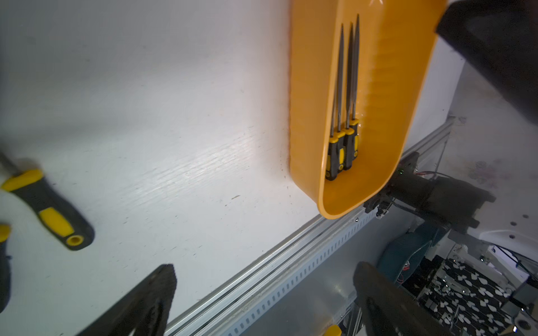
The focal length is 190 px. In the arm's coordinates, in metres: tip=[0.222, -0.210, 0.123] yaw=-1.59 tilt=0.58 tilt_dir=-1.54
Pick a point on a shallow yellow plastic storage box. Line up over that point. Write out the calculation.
Shallow yellow plastic storage box: at (398, 23)
Going straight down, the gripper lands at: (201, 176)
Gap right in the image: about 0.256 m
Gap up in the image: about 0.135 m
Image right, in the arm's axes = (cos(yaw), sin(yaw)) = (cos(-1.59), sin(-1.59)) = (-0.019, -1.000)
Image up, in the arm's axes = (-sin(yaw), cos(yaw)) = (1.000, -0.019)
Move = gap right * image right + gap up * image up = 0.256 * (-0.019, -1.000) + 0.135 * (1.000, -0.019) = (0.130, -0.259) m
Goal = tip + move = (0.222, -0.210) + (0.130, -0.259) = (0.352, -0.469) m
Distance to move = sqrt(0.130^2 + (-0.259)^2) = 0.290 m
Already lined up (within 0.02 m)? 0.290 >= 0.02, so no
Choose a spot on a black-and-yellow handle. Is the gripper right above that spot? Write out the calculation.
Black-and-yellow handle: at (58, 215)
Going straight down, the gripper lands at: (201, 176)
Gap right in the image: about -0.095 m
Gap up in the image: about 0.005 m, ignoring height (the point only appears below the landing spot because of the viewpoint)
Image right, in the arm's axes = (cos(yaw), sin(yaw)) = (cos(-1.59), sin(-1.59)) = (-0.019, -1.000)
Image up, in the arm's axes = (-sin(yaw), cos(yaw)) = (1.000, -0.019)
Move = gap right * image right + gap up * image up = -0.095 * (-0.019, -1.000) + 0.005 * (1.000, -0.019) = (0.007, 0.095) m
Goal = tip + move = (0.222, -0.210) + (0.007, 0.095) = (0.229, -0.115) m
Distance to move = sqrt(0.007^2 + 0.095^2) = 0.095 m
Lined up (within 0.02 m)? 0.095 >= 0.02, so no
